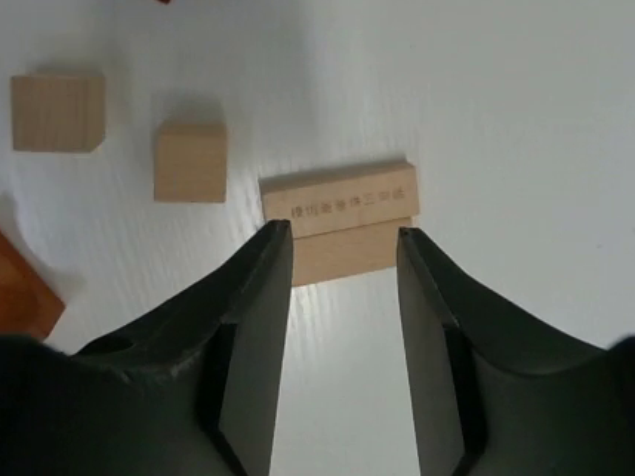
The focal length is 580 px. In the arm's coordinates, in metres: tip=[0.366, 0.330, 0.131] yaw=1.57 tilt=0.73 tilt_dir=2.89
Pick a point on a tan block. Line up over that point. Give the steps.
Tan block: at (363, 195)
Where the gripper would land: (278, 157)
Error right in the picture ≈ 0.039 m
Error up in the picture ≈ -0.018 m
Picture right, in the arm's axes = (cos(yaw), sin(yaw)) = (cos(1.57), sin(1.57)) = (0.001, 1.000)
Picture up, in the arm's axes = (-sin(yaw), cos(yaw)) = (-1.000, 0.001)
Move = error right × picture right + error up × picture up = 0.039 × (0.001, 1.000) + (-0.018) × (-1.000, 0.001) = (0.018, 0.039) m
Target = tip + move = (0.366, 0.330) + (0.018, 0.039) = (0.384, 0.369) m
Distance to move = √(0.018² + 0.039²) = 0.043 m
Lined up before the move (within 0.02 m)? 0.043 ≥ 0.02, so no
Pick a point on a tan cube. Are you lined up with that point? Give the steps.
Tan cube: at (58, 110)
Where the gripper would land: (278, 157)
Error right in the picture ≈ -0.090 m
Error up in the picture ≈ 0.027 m
Picture right, in the arm's axes = (cos(yaw), sin(yaw)) = (cos(1.57), sin(1.57)) = (0.001, 1.000)
Picture up, in the arm's axes = (-sin(yaw), cos(yaw)) = (-1.000, 0.001)
Move = error right × picture right + error up × picture up = -0.090 × (0.001, 1.000) + 0.027 × (-1.000, 0.001) = (-0.027, -0.090) m
Target = tip + move = (0.366, 0.330) + (-0.027, -0.090) = (0.339, 0.240) m
Distance to move = √((-0.027)² + (-0.090)²) = 0.094 m
Lined up (within 0.02 m)? 0.094 ≥ 0.02, so no
